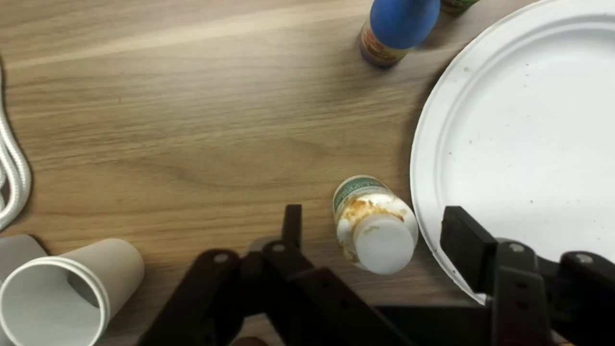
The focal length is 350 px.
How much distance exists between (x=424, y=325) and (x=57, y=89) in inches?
11.00

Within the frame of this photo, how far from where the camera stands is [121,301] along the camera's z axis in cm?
22.7

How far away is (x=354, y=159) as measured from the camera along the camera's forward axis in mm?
249

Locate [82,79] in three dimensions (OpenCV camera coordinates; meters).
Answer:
(-0.159, -0.067, 0.248)

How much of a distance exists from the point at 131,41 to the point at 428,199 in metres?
0.230

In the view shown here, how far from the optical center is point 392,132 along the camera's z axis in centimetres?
24.6

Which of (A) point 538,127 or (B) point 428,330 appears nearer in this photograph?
(B) point 428,330

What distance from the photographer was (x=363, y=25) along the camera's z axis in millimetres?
221

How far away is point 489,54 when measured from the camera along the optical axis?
0.717 feet

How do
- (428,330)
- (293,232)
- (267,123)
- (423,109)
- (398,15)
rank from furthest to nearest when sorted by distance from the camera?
(267,123), (423,109), (398,15), (293,232), (428,330)

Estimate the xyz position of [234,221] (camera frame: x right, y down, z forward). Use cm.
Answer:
(-5.5, 3.4, 25.7)

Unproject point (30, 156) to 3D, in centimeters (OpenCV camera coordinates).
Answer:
(-20.2, -1.4, 25.5)

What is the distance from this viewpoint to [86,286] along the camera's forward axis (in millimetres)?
251

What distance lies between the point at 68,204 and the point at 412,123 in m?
0.255

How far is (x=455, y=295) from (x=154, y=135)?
9.73 inches

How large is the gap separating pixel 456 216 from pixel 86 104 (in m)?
0.251

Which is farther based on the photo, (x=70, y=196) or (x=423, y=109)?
(x=70, y=196)

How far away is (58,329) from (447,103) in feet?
0.923

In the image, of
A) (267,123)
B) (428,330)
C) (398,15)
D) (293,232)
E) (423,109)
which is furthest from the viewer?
(267,123)

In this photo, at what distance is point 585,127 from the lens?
0.787ft

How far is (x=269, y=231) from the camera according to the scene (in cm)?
25.8

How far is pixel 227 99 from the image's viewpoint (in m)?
0.246

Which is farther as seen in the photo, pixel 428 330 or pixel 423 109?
pixel 423 109
